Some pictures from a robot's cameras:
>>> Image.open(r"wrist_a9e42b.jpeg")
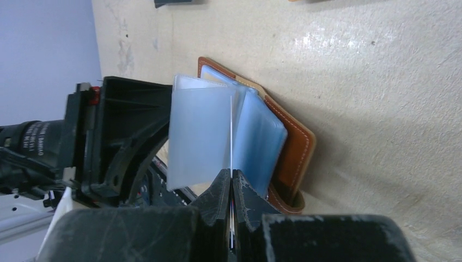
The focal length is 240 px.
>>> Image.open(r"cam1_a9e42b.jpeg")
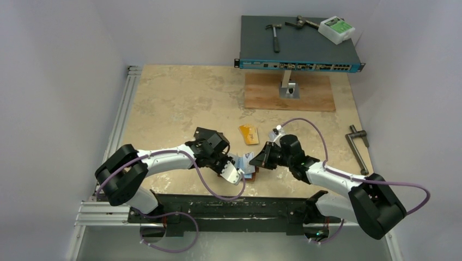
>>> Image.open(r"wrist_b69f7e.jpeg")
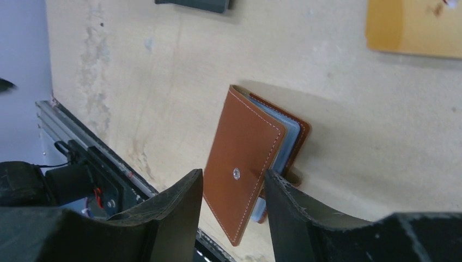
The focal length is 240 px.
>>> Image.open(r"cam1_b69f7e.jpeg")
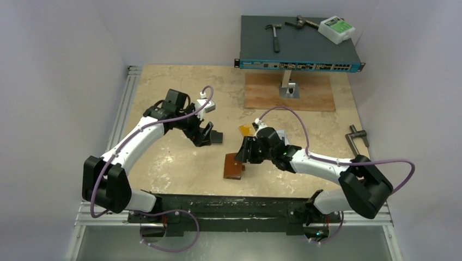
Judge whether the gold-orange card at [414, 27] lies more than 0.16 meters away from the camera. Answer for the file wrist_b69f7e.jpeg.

no

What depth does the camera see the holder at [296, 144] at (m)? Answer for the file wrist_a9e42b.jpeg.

The distance from the camera to the holder at [296, 144] comes out to 0.143 meters.

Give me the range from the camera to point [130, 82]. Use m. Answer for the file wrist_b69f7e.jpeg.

Point [130, 82] sits 0.311 meters from the camera.

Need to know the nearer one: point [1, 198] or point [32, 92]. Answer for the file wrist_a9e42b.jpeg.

Looking at point [1, 198] and point [32, 92], the camera sits closer to point [1, 198].

